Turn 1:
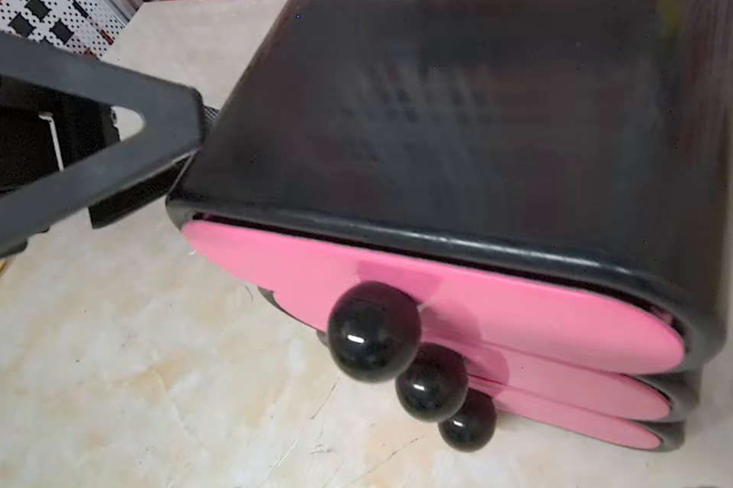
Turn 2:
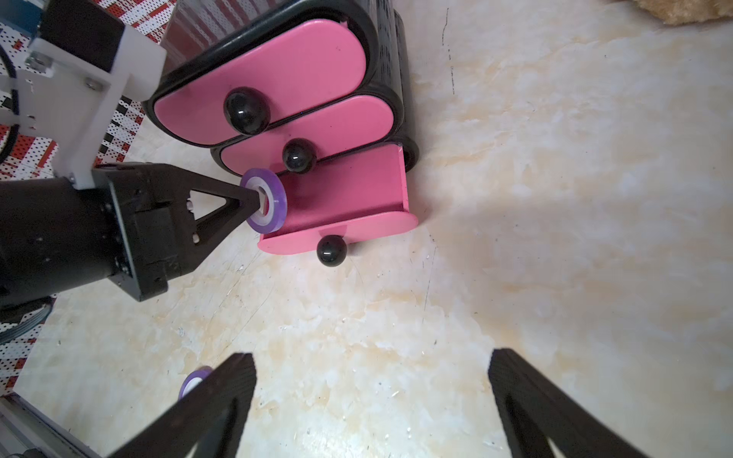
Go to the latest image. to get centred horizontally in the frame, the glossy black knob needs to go right.
